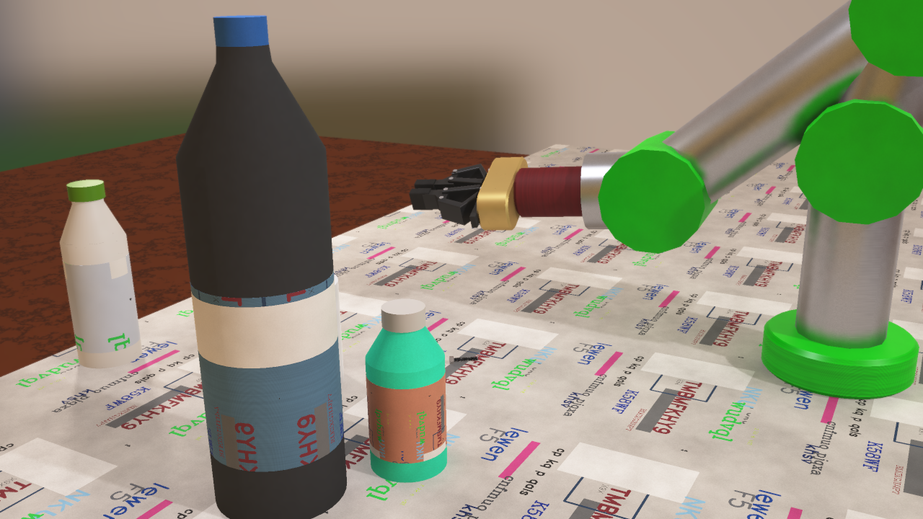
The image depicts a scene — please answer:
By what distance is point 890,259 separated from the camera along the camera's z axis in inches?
27.78

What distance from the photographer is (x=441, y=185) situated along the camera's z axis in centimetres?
88.5

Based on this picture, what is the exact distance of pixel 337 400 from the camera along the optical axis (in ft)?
1.87

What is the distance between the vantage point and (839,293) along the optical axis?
71.4 cm

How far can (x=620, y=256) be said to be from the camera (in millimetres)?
1083

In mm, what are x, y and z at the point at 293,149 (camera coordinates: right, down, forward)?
(-96, -63, 501)

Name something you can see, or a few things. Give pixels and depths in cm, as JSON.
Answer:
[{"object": "bottle", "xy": [406, 396], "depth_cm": 58.6}]

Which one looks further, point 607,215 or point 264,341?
point 607,215

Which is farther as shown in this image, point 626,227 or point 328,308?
point 626,227

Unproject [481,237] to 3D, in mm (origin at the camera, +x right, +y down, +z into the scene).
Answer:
(26, -29, 1170)

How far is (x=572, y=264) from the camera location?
1.05 meters

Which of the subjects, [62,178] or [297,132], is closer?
[297,132]

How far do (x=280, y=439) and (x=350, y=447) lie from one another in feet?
0.39

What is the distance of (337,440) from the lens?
57.6 cm

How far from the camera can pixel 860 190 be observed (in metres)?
0.67

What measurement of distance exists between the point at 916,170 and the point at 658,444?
0.28 m

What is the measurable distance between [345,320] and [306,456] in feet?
1.14

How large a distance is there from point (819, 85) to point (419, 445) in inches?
16.23
